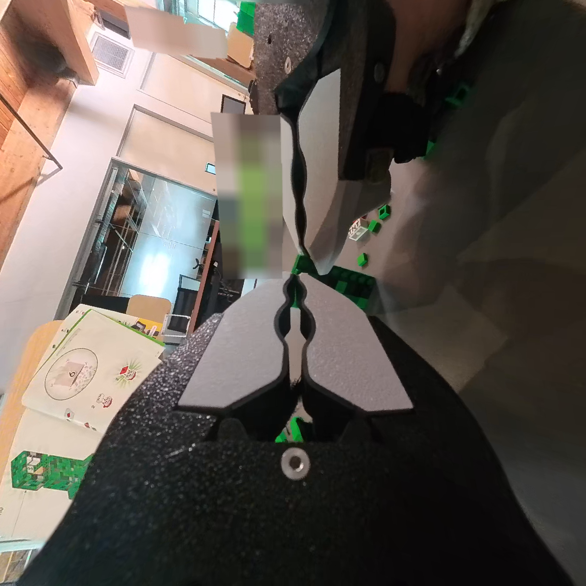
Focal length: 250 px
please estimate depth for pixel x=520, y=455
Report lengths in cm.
8.3 cm

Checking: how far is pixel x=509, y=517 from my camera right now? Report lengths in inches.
1.8 in

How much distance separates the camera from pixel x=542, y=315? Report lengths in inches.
3.4 in

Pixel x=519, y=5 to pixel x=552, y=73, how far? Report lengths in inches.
2.3 in

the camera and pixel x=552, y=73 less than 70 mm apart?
nope

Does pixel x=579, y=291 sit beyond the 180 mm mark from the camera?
nope

